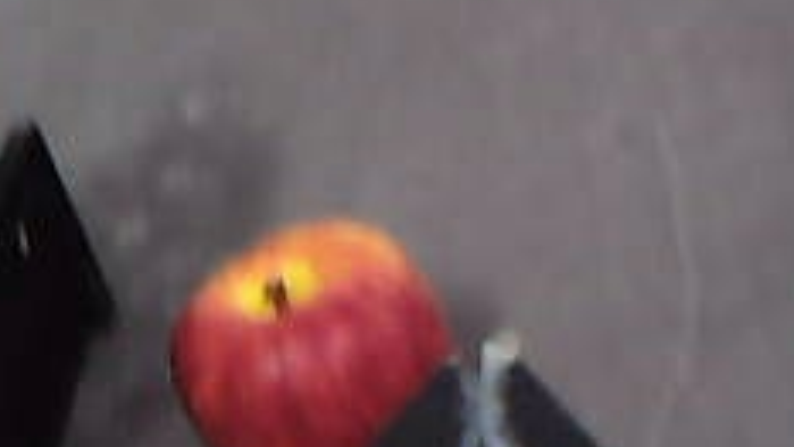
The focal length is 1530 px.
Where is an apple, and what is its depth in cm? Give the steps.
Location: (304, 346)
Opposite edges: (208, 442), (401, 249)
Size in the image = sqrt((401 - 208)**2 + (442 - 249)**2) = 273 px
True size ~ 7.2 cm
Depth = focal length * true size / size in the image = 1530 * 7.2 / 273 = 40.4 cm
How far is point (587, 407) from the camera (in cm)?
44.2
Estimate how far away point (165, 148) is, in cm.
62.0
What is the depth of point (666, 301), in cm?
47.4
